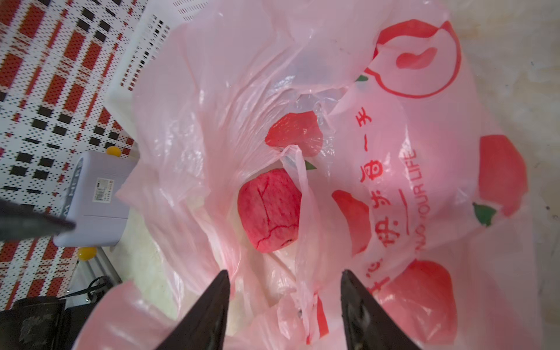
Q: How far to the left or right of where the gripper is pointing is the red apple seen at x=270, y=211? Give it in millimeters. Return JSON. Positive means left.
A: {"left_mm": 10}
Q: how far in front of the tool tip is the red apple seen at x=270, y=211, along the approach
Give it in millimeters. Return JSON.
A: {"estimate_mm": 83}
